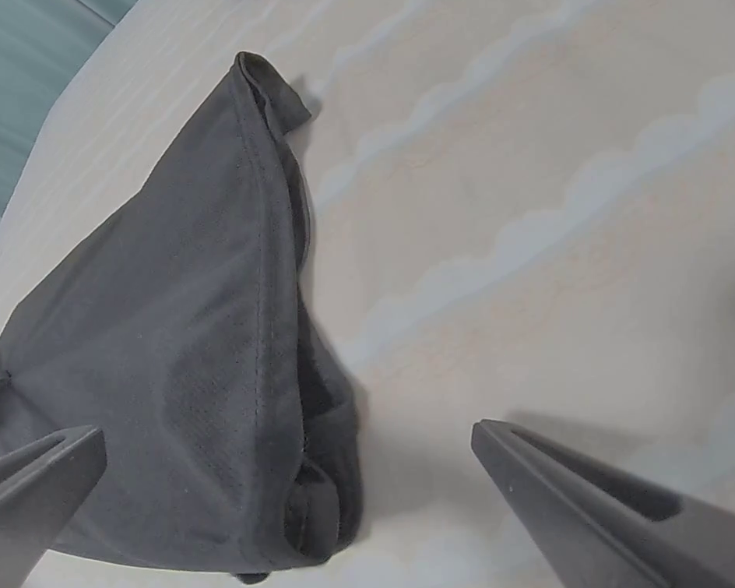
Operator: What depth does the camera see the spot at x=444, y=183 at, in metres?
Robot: 0.149 m
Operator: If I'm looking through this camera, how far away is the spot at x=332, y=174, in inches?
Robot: 7.1 in
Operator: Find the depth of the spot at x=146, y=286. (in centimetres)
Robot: 18.4 cm
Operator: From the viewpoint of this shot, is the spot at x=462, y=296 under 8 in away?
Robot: yes
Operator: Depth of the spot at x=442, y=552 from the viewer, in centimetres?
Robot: 10.8 cm
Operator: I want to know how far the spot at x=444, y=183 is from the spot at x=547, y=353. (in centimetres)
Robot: 7.1 cm
